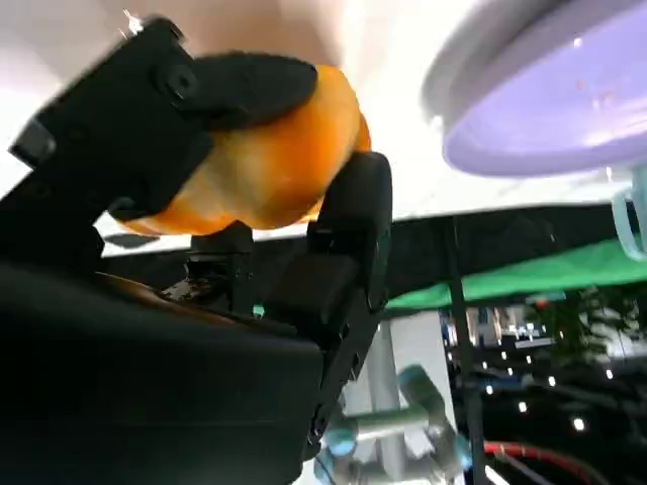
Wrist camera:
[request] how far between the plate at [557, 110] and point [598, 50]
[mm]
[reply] Approximately 53 mm
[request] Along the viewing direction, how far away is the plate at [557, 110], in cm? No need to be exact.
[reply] Approximately 22 cm
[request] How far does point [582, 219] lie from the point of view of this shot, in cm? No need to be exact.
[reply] Approximately 79 cm
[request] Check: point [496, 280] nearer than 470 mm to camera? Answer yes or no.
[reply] No
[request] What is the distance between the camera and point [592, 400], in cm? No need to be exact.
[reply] Approximately 404 cm
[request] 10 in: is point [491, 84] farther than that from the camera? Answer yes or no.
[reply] No
